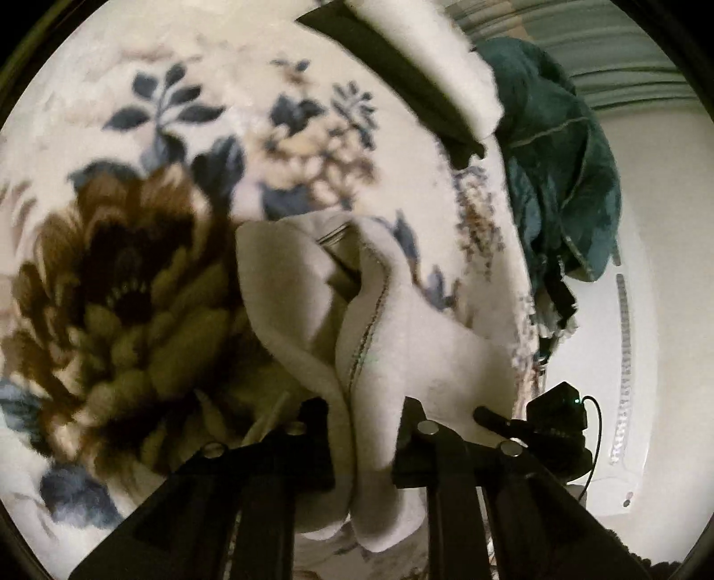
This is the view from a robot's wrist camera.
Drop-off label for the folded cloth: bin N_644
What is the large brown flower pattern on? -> The cream-coloured bedding
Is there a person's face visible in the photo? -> No, there is no person's face in view.
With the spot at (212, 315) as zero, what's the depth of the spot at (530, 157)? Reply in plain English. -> Just about 374 millimeters.
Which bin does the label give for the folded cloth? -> The label gives bin N_644 for the folded cloth.
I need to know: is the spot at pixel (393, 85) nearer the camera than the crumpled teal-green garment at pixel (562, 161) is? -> Yes.
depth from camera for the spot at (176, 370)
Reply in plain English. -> 101 millimeters, roughly.
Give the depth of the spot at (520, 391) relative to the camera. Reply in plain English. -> Approximately 477 millimeters.
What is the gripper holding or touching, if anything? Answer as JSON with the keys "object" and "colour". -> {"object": "cloth", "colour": "off-white"}
